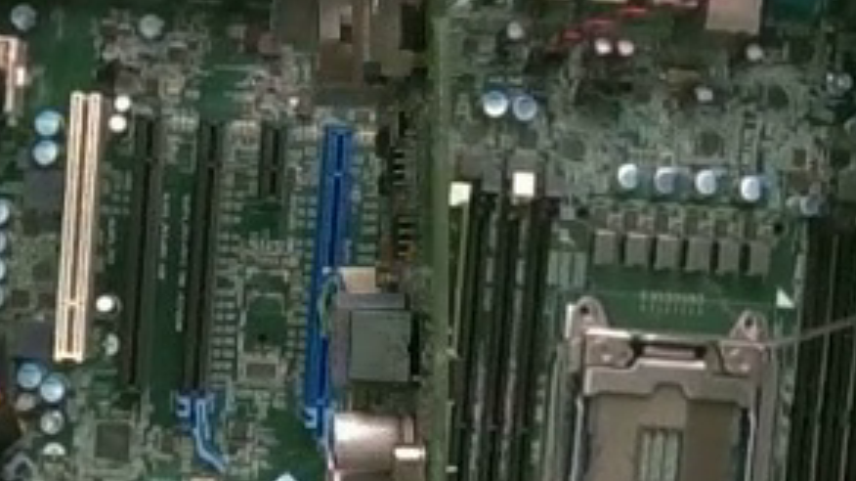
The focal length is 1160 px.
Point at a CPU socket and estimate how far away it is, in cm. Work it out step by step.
Position in the image: (663, 420)
Edges: (547, 445), (769, 466)
Span in pixels = sqrt((769 - 547)**2 + (466 - 445)**2) = 223 px
Physical span ~ 7.6 cm
Distance from the camera = focal length * physical span / span in pixels = 1160 * 7.6 / 223 = 39.5 cm
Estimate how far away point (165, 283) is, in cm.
38.2
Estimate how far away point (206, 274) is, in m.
0.379
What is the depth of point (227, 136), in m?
0.380
